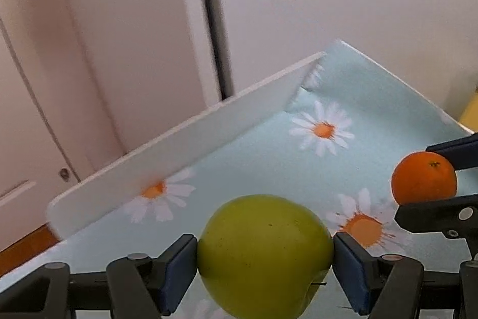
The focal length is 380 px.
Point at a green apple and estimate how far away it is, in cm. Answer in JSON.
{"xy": [265, 258], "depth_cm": 12.5}
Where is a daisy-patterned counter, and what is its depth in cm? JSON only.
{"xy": [372, 119], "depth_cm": 30.4}
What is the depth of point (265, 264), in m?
0.12
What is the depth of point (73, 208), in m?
0.25
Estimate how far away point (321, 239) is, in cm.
13.4
